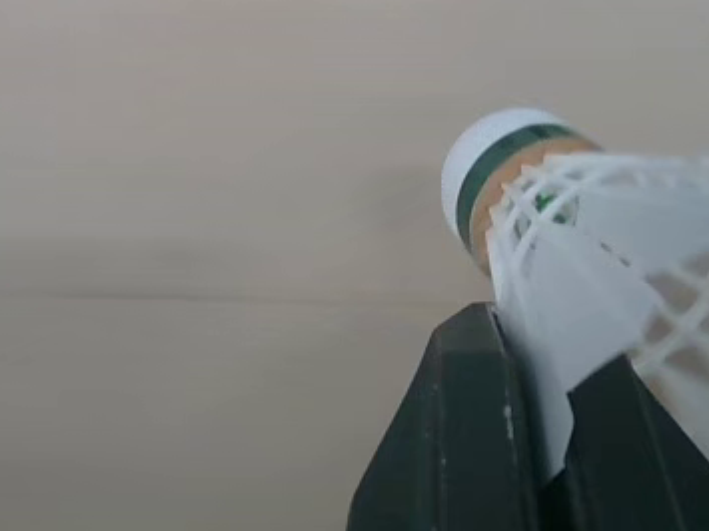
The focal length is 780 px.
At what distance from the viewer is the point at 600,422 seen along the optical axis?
6.7cm

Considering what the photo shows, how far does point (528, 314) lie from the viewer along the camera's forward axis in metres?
0.084

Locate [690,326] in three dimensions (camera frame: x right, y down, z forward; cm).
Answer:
(5.4, 1.0, 12.1)

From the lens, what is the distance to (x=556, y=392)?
71mm

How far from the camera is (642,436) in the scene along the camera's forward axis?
66 millimetres

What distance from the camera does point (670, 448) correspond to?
0.213 feet

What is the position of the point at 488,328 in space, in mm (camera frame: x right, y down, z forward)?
(14, 7, 80)

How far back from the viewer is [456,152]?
0.432 ft

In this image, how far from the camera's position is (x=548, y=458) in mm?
68

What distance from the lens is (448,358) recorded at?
75 mm

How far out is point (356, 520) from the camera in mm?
63

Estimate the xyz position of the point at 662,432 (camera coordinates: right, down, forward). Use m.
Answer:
(0.027, 0.015, 0.066)
